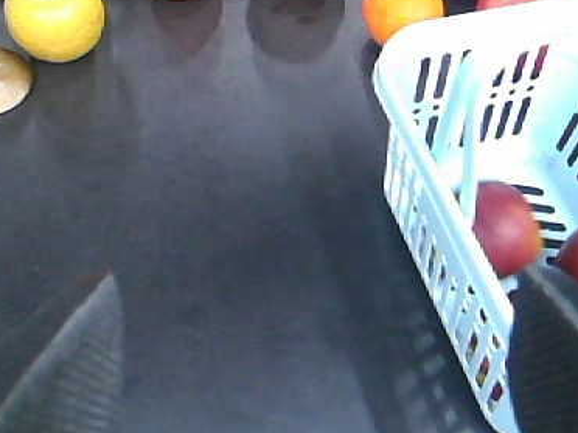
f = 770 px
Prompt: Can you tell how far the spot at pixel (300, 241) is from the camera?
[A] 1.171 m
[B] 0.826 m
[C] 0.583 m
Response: [C] 0.583 m

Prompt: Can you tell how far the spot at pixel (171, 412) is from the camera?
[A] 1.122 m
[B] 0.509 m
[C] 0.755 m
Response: [B] 0.509 m

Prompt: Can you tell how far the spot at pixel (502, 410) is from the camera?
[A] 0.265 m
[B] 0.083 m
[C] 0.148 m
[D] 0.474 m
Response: [D] 0.474 m

